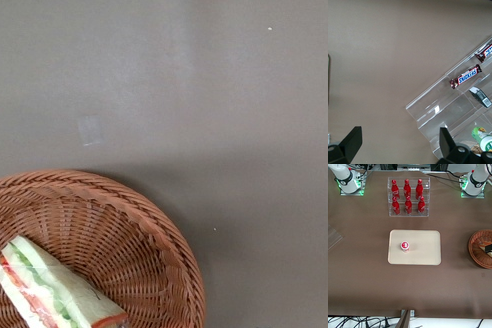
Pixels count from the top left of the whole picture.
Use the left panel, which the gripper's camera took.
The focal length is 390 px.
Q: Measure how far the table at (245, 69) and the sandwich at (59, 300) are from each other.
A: 303 mm
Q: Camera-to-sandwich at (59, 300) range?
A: 354 mm
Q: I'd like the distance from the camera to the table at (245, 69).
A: 426 mm
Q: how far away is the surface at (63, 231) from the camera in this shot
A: 432 mm
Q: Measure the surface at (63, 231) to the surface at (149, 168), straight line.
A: 120 mm
